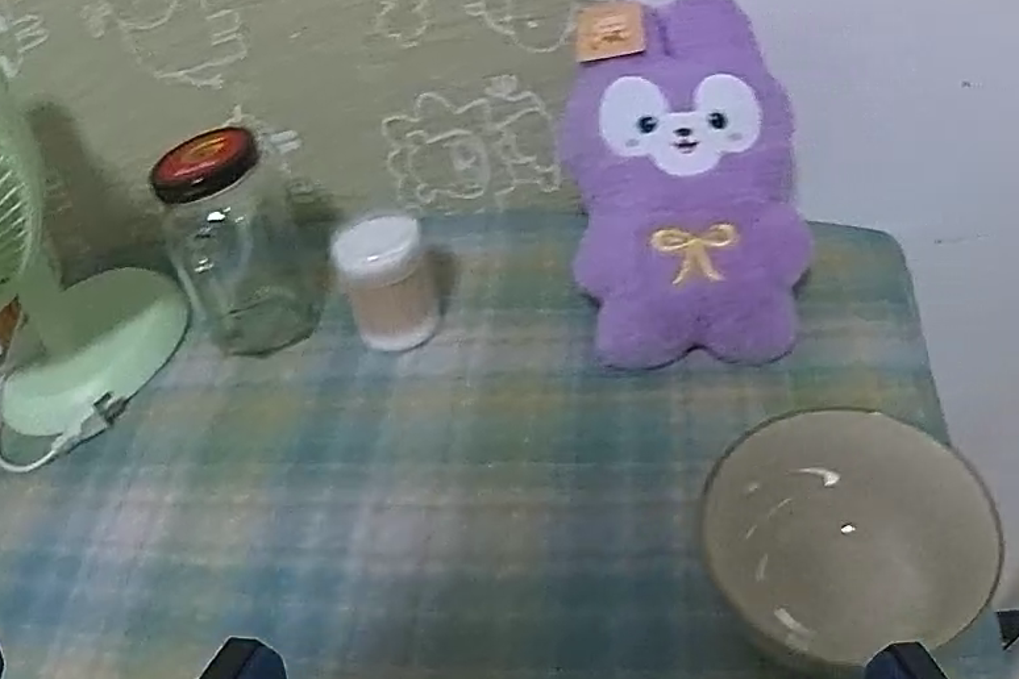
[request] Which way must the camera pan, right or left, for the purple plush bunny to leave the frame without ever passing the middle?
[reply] left
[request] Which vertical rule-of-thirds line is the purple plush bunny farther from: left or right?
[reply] left
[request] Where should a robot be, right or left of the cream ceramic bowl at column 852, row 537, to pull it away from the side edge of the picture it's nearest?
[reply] left
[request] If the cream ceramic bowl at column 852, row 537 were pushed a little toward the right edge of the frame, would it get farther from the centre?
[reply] yes
